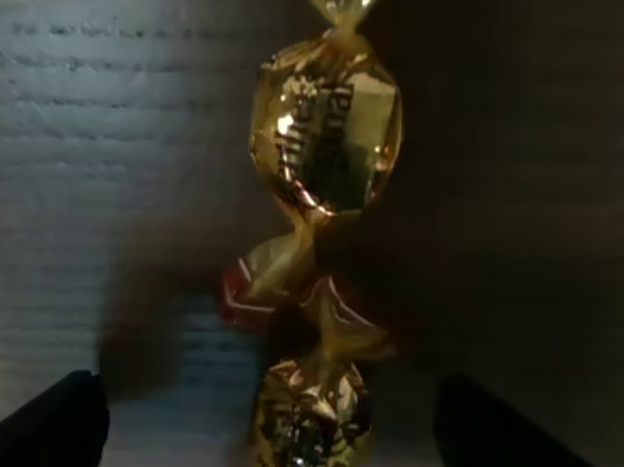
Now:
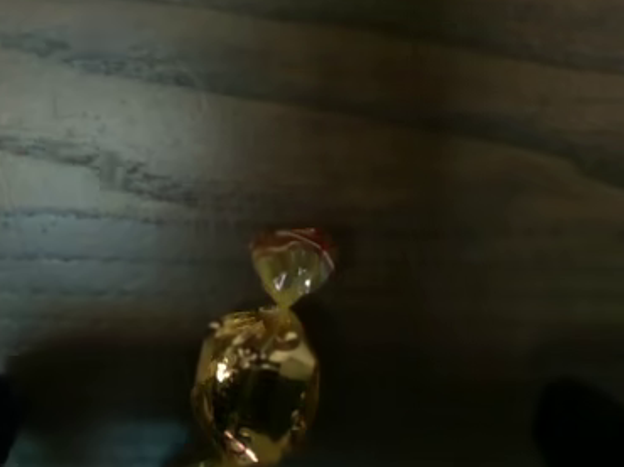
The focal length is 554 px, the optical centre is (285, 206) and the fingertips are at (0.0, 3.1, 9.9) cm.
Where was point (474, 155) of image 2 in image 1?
out of view
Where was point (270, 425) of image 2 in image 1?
[348, 168]
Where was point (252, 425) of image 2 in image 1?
[326, 172]
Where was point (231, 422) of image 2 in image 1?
[302, 168]
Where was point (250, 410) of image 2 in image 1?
[319, 149]
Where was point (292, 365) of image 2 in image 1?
[367, 87]
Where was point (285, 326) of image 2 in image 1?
[352, 48]
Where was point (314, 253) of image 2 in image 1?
out of view
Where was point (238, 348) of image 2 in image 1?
[300, 75]
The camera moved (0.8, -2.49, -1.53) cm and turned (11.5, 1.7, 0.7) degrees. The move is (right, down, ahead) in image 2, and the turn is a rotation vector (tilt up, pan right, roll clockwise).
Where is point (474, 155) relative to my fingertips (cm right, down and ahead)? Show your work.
Same point in image 1: out of view, so can't triangulate
Estimated depth ~ 10.0 cm
Right of the camera = (x - centre x) * depth / focal length = (474 - 285) * 10.0 / 554 = 3.4 cm
Down from the camera = (y - centre y) * depth / focal length = (155 - 206) * 10.0 / 554 = -0.9 cm
From the fingertips = (right, down, depth) - fingertips = (3.4, -0.9, 10.0) - (0.0, 3.1, 9.9) = (3.4, -4.0, 0.1) cm
If I closed now, would that point be between the fingertips? no
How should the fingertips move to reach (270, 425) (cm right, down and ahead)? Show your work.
Same point in image 1: (348, 168)
Lens distortion: small
With the camera's turn undone = (348, 168) rotated by (-11.5, -1.7, -0.7) degrees = (332, 279)
Shift in y = 279 - 425 = -146 px
Pixels from centre = 279 - 206 = 73 px
Depth = (focal length * move down - pixels from centre * move ahead) / shift = (554 * (-2.49) - 73 * (-1.53)) / (-146) = (-1379.46 - (-111.69)) / (-146) = -1267.77 / (-146) = 8.7 cm
Right of the camera = (x - centre x) * depth / focal length = (270 - 285) * 8.7 / 554 = -0.2 cm
Down from the camera = (y - centre y) * depth / focal length = (425 - 206) * 8.7 / 554 = 3.4 cm
From the fingertips = (right, down, depth) - fingertips = (-0.2, 3.4, 8.7) - (0.0, 3.1, 9.9) = (-0.2, 0.3, -1.2) cm
If I closed now, would that point be between the fingertips? yes
